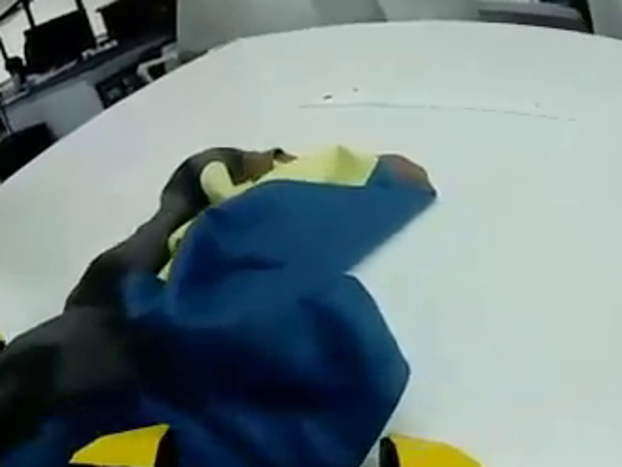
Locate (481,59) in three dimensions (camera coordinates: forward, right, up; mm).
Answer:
(509, 253, 254)

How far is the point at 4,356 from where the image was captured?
0.127m

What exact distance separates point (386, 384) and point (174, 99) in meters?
0.597

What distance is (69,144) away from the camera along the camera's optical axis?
0.549 m

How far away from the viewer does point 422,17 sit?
2.177m

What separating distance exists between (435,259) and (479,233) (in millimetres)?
35

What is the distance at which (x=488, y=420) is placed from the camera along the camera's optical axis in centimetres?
12.9

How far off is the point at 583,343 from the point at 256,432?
14.4 centimetres

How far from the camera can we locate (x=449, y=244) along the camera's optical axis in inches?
8.34

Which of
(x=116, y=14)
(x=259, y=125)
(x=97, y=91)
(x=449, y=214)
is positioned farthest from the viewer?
(x=116, y=14)

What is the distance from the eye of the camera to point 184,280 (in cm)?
14.2

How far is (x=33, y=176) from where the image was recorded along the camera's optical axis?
1.539 feet

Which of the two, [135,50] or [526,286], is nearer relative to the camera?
[526,286]

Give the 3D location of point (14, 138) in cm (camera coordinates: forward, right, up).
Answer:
(194.1, -182.3, 62.7)

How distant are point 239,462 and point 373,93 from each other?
39.9 centimetres

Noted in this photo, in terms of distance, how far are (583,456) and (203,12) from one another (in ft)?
8.029

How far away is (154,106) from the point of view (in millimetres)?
591

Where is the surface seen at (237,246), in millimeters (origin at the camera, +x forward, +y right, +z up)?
(169, -31, -6)

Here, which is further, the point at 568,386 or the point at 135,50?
the point at 135,50

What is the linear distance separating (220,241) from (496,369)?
0.128m

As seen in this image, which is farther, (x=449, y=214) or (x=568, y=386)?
(x=449, y=214)

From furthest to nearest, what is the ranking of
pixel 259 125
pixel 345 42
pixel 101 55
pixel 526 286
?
1. pixel 101 55
2. pixel 345 42
3. pixel 259 125
4. pixel 526 286

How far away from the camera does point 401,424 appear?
13.6 centimetres
